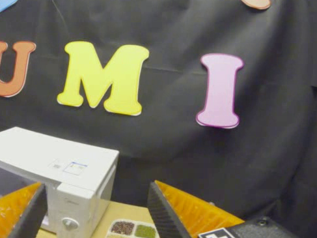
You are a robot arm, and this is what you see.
How much is the distance from the microwave near <63, 171> to the spot at pixel <189, 117>? In cm, please.
~51.5 cm
Which has the larger distance to the camera, the spot at pixel <153, 50> or the microwave near <63, 171>?
The spot at pixel <153, 50> is the more distant one.
Checking: how far is the spot at pixel <249, 151> from my camera right now? In cm, please.
The spot at pixel <249, 151> sits about 81.0 cm away.
How big is the depth gap between the spot at pixel <148, 10> and the spot at pixel <17, 166>? In cm, please.
Just about 34.8 cm.
